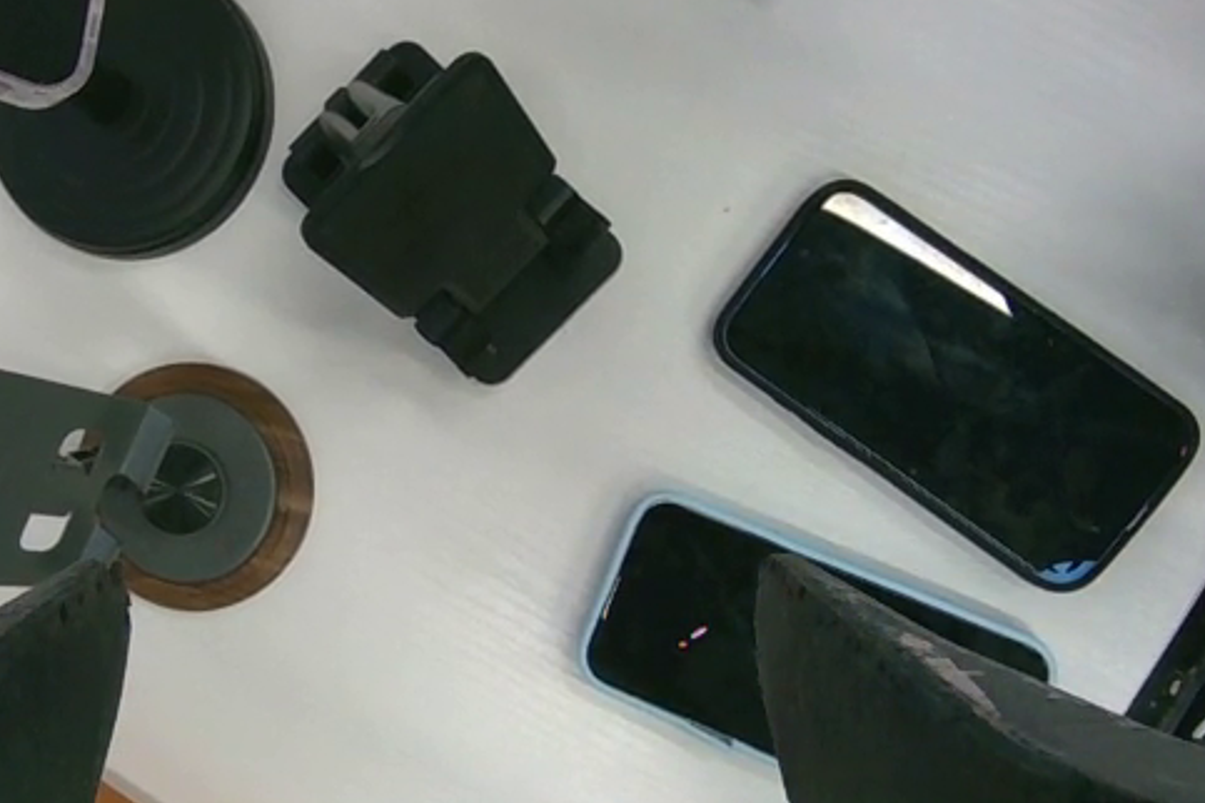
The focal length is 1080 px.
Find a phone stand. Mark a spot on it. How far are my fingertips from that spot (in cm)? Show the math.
Where the fingertips would meet: pixel (436, 577), depth ≈ 14.9 cm
Phone stand: pixel (460, 233), depth ≈ 32.6 cm
Ahead = object depth - fingertip depth = 32.6 - 14.9 = 17.7 cm
Right of the fingertips ≈ 0.5 cm
Down from the fingertips ≈ -8.2 cm
Total distance = sqrt(ahead^2 + right^2 + down^2) = sqrt(17.7^2 + 0.5^2 + (-8.2)^2) = 19.5 cm
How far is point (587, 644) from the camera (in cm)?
38.1
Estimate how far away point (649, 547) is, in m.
0.38
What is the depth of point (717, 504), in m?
0.38
